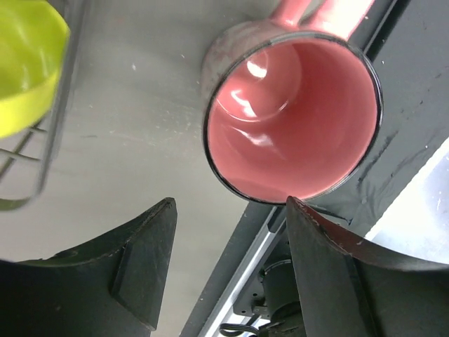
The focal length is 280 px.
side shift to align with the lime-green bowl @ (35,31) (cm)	left 11.4
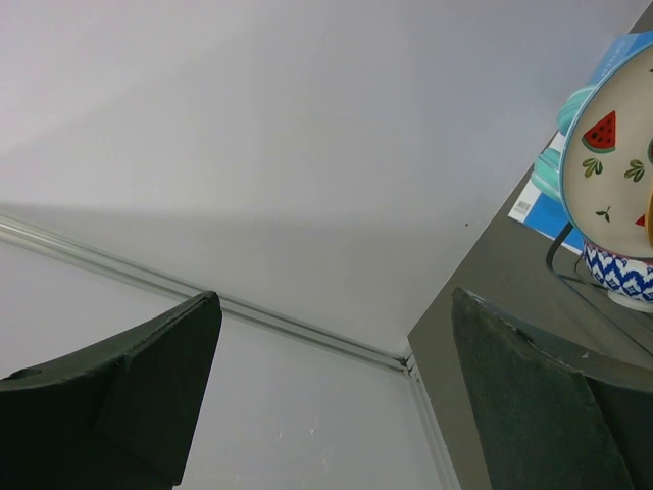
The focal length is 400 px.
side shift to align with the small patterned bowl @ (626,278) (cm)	right 25.4
